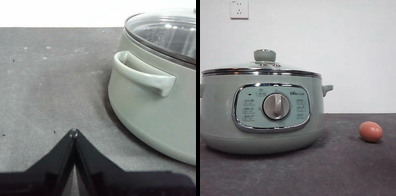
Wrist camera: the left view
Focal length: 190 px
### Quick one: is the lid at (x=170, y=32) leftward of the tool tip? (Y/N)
N

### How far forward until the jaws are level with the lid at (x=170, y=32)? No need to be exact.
Roughly 23 centimeters

